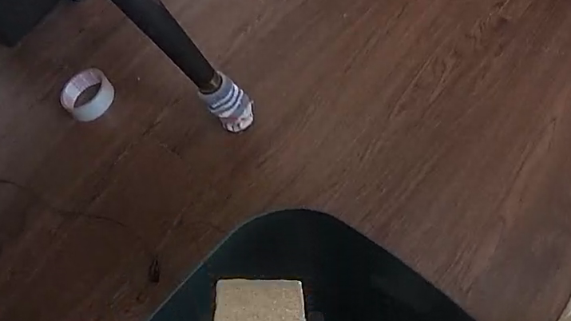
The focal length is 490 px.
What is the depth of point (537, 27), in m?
0.648
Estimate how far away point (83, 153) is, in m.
0.737
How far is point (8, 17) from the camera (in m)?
0.863
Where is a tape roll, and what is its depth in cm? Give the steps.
Pixel: (86, 109)
Edges: (70, 113), (106, 77)
Apparent span = sqrt((106 - 70)**2 + (113 - 77)**2) = 51 px
True span ~ 8.2 cm
Distance from the camera = focal length * true span / apparent span = 490 * 8.2 / 51 = 78.8 cm
